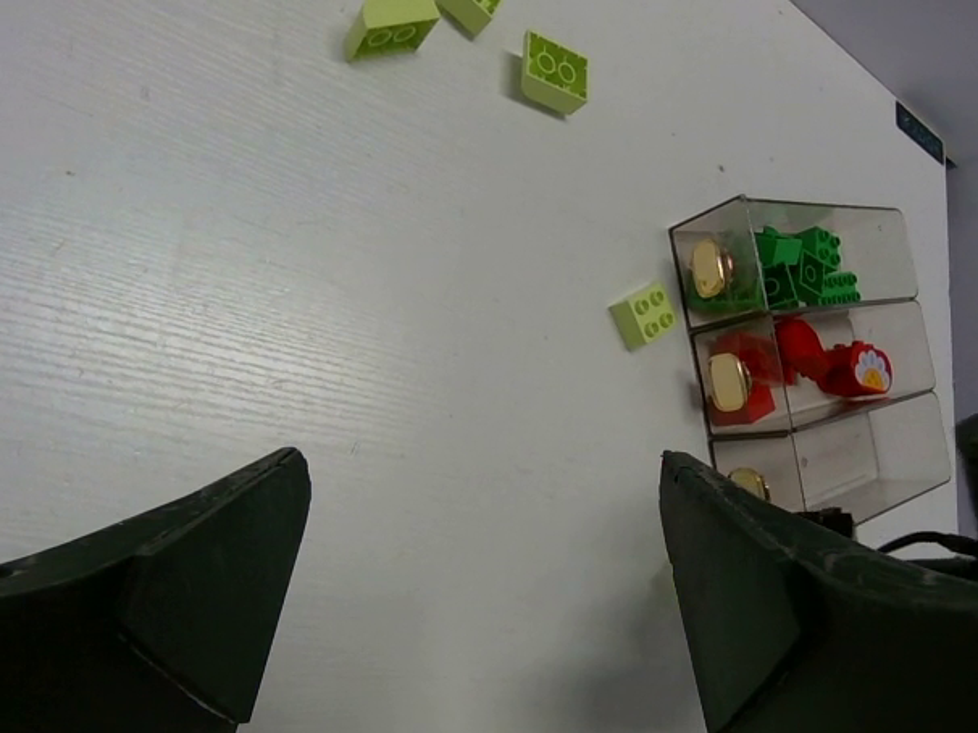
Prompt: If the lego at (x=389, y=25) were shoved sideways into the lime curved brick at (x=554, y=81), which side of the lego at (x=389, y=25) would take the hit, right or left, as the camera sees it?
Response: right

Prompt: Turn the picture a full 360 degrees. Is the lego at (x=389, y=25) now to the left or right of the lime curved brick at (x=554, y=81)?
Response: left

